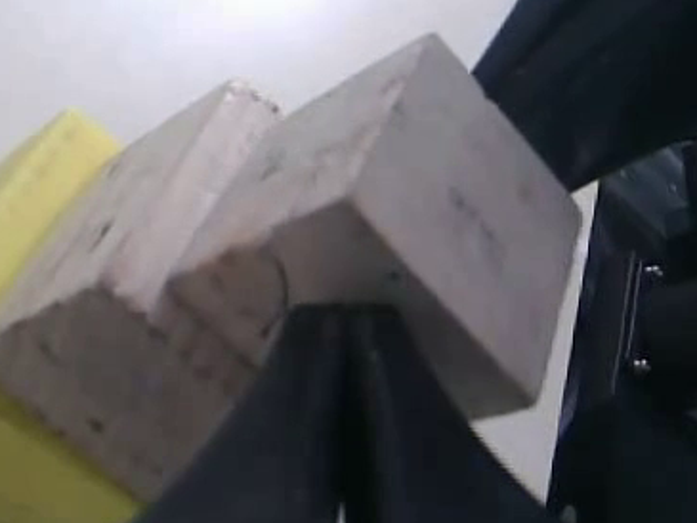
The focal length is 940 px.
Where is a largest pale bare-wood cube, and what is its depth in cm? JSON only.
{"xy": [394, 193], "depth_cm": 11.8}
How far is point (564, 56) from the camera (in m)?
0.164
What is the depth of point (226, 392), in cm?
14.5
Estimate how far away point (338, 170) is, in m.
0.120
